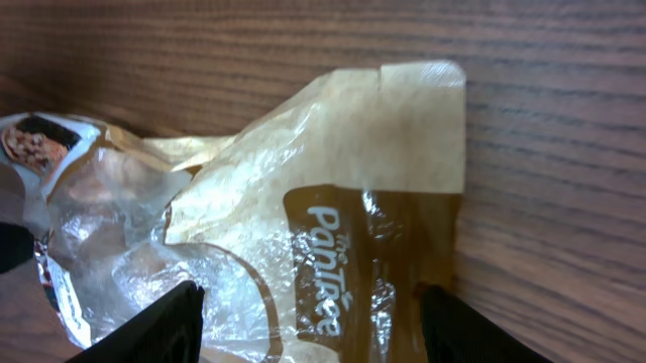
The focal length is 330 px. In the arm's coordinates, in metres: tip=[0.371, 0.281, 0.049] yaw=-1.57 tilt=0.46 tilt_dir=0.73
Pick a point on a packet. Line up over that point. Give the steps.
Packet: at (306, 223)
Where the gripper would land: (350, 257)
Offset right in the picture ~ -0.018 m
Offset up in the picture ~ 0.013 m
Picture right, in the arm's axes = (cos(yaw), sin(yaw)) = (cos(-1.57), sin(-1.57)) = (0.001, -1.000)
Picture up, in the arm's axes = (-sin(yaw), cos(yaw)) = (1.000, 0.001)
Move = offset right * picture right + offset up * picture up = -0.018 * (0.001, -1.000) + 0.013 * (1.000, 0.001) = (0.013, 0.018) m
New position = tip + move = (0.371, 0.281) + (0.013, 0.018) = (0.384, 0.299) m
Distance to move = sqrt(0.013**2 + 0.018**2) = 0.022 m
Already lined up (within 0.02 m)? 0.022 >= 0.02, so no
